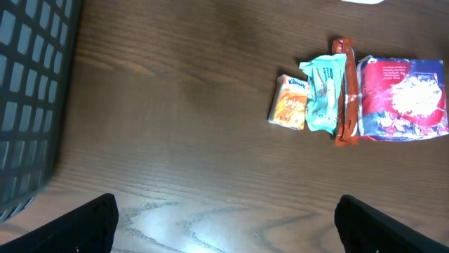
TCP to the green packet located at (323, 69) along tool axis (mm): 269
the green packet located at (323, 69) left-right offset (mm): 145 right
claw tip to the candy bag located at (403, 112) distance (mm): 356
